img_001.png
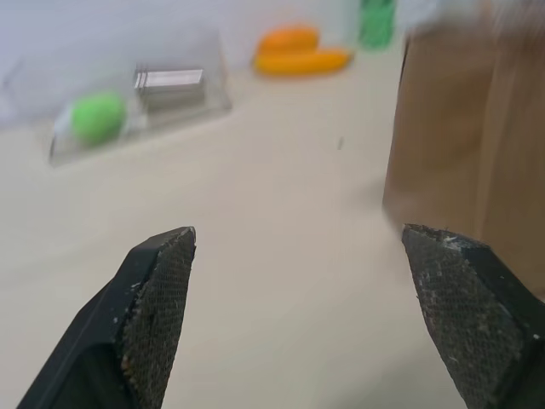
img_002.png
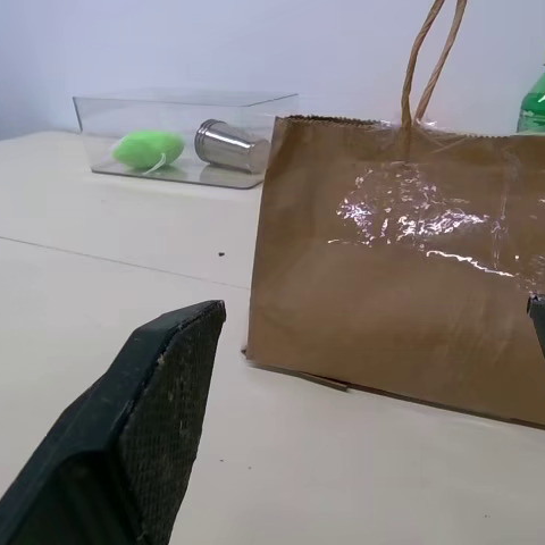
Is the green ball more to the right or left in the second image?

Left.

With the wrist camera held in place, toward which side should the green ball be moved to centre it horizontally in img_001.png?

Right.

